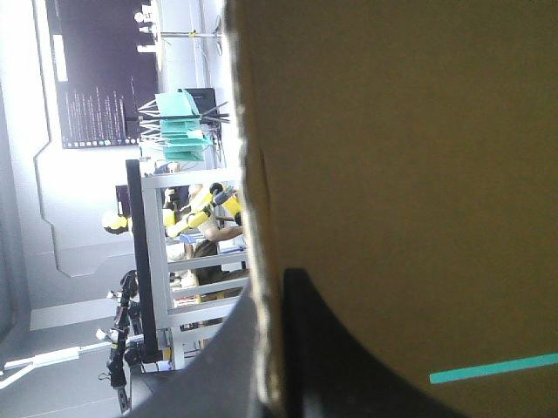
The depth of point 139,98 is 580 centimeters.
The camera's distance to point 96,169 comes out to 589 centimeters.
Point 37,171 sits 574 centimeters from the camera.
